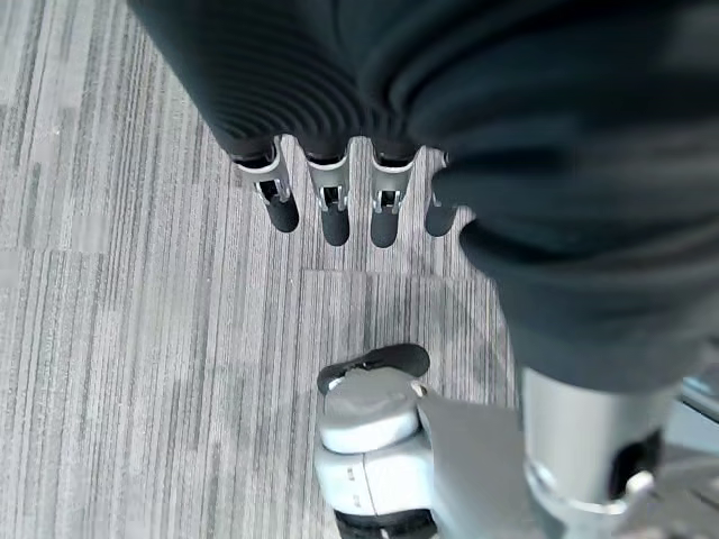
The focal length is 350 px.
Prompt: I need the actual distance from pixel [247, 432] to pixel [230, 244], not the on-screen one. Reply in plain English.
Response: It comes to 0.292 m.

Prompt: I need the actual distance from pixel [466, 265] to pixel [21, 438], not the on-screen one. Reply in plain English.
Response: It comes to 0.721 m.

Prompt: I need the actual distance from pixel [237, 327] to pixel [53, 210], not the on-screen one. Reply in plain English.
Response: It comes to 0.333 m.

